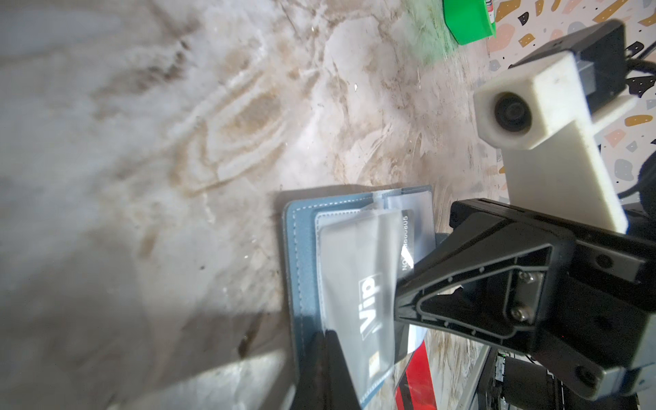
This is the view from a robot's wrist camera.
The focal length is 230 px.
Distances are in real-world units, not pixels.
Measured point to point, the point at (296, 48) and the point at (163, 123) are 6.6 cm apart.
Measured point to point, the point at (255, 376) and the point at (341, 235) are 5.7 cm apart.
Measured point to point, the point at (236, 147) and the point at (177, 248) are 3.5 cm apart.
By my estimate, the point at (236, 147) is 7.8 cm from the camera.
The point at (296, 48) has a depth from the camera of 10.1 cm.
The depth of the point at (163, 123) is 6.3 cm.
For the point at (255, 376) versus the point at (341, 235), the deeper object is the point at (341, 235).
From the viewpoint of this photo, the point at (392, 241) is 12.1 cm away.
